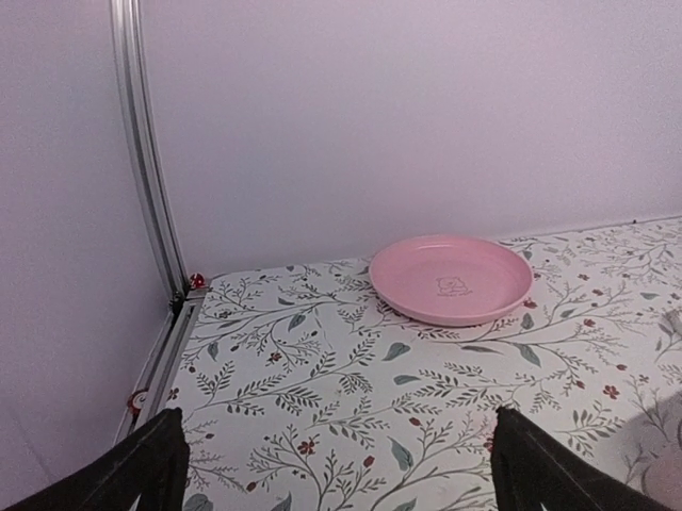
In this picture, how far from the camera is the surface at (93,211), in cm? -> It's roughly 32.6 cm from the lens.
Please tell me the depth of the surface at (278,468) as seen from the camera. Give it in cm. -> Around 22.6 cm.
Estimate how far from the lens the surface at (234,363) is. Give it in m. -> I'd say 0.335 m.
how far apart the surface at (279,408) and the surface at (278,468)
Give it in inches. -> Roughly 2.4 in in a straight line.
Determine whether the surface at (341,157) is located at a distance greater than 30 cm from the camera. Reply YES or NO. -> YES.
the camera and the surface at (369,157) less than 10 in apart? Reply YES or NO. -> NO.
